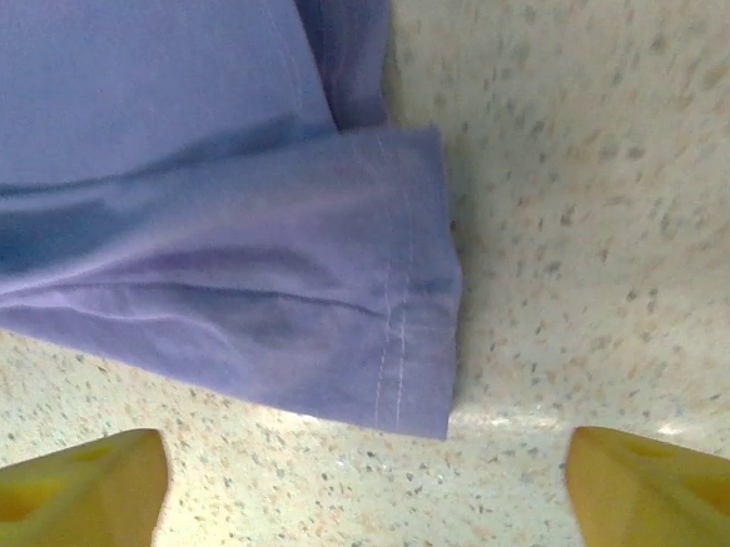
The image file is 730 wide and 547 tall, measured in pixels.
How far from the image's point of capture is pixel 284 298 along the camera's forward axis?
16.1cm

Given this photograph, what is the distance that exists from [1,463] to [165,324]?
13.8cm

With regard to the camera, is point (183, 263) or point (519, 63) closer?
point (519, 63)

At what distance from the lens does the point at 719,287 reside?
0.120 metres

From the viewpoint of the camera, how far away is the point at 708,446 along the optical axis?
12.8cm

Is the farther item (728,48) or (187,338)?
(187,338)

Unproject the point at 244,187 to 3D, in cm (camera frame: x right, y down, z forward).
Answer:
(-3.8, -2.7, 15.3)

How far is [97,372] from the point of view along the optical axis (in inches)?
7.84

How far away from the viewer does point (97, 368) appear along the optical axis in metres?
0.199

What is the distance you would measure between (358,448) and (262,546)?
6.5 centimetres

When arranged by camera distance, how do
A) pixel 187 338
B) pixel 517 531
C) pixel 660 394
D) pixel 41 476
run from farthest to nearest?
pixel 187 338 → pixel 517 531 → pixel 660 394 → pixel 41 476

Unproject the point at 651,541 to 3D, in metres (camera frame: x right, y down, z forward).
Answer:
(0.040, 0.038, 0.069)

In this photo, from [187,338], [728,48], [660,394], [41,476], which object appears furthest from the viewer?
[187,338]

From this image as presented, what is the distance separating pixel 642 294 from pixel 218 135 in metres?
0.132

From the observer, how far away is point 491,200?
13.3cm

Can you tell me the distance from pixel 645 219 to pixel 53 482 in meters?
0.134

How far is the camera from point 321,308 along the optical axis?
157 mm

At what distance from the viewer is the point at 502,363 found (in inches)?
5.58

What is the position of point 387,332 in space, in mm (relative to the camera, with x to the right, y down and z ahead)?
(7, 18, 151)

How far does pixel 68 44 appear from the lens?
16.8cm

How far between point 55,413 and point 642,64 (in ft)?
0.824

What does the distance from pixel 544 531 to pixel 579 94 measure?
0.412 ft

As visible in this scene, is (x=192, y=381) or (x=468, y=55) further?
(x=192, y=381)
